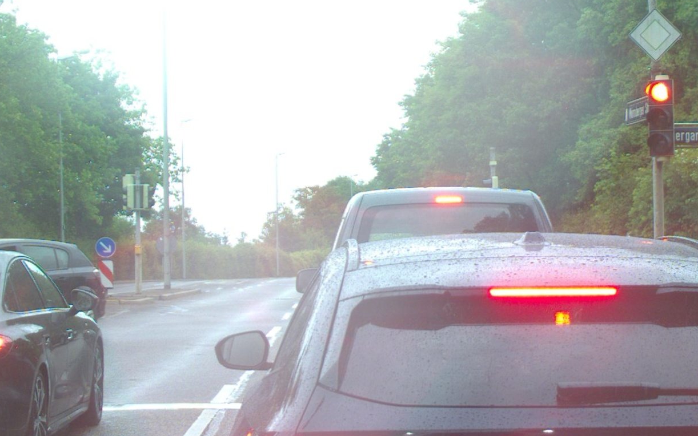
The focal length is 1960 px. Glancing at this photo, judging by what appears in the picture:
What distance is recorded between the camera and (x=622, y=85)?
64693 mm

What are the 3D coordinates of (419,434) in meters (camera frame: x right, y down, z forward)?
(0.18, 0.54, 4.87)

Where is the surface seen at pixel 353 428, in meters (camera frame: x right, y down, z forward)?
(0.01, 0.52, 4.88)

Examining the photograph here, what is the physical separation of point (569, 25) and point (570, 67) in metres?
3.03

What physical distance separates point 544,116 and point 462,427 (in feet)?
200

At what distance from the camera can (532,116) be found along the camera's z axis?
65.4 m

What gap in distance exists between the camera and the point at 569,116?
214 feet

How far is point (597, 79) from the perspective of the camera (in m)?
66.2

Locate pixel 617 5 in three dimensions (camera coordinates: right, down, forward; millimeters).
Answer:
(9003, -7077, 65517)

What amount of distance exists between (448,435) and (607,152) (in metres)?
54.3

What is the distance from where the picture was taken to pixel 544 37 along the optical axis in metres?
66.6

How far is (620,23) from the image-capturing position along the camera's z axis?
205 feet

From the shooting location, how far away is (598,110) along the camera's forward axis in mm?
67570

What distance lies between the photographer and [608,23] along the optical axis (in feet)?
207

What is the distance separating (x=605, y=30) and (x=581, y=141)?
483cm

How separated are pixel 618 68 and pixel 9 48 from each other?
26242 millimetres

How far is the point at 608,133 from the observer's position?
60307 millimetres
